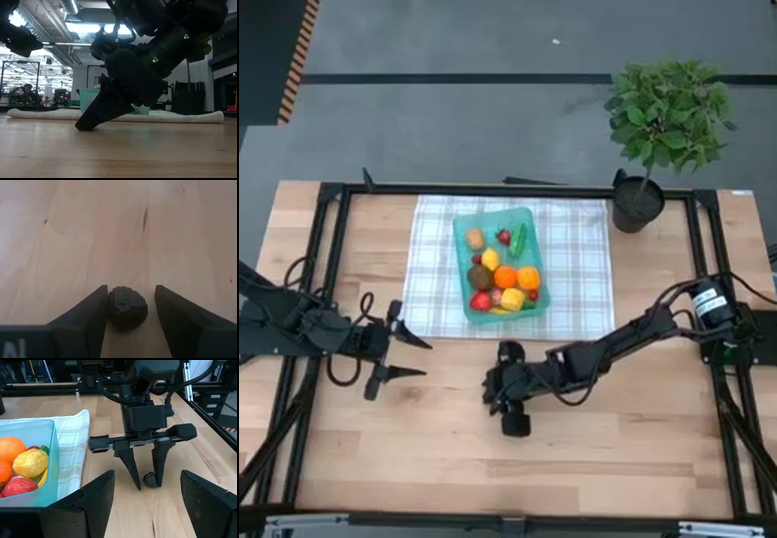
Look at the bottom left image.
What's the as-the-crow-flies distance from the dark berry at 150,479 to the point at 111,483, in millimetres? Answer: Roughly 192 millimetres.
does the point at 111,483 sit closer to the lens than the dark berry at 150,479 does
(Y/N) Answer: Y.
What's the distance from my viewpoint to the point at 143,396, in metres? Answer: Somewhere near 0.257 metres.
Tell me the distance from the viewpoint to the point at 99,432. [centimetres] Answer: Its depth is about 42.9 centimetres.
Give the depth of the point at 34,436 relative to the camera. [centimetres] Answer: Somewhere near 35.0 centimetres.
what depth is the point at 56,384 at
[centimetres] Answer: I'd say 74.1 centimetres.
